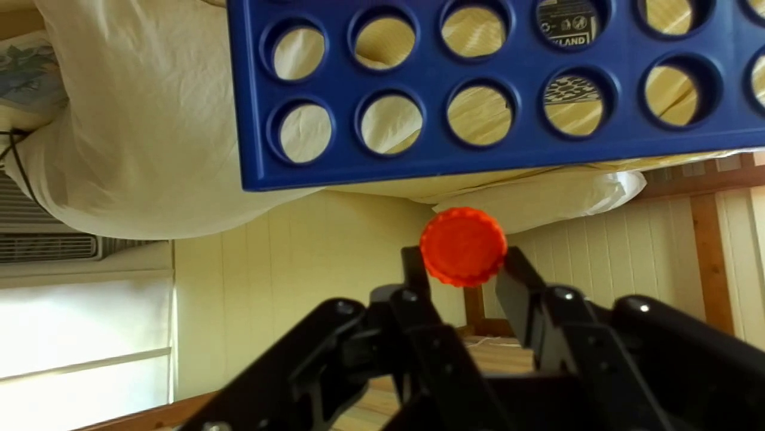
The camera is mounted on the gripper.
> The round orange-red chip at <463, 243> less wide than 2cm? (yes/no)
No
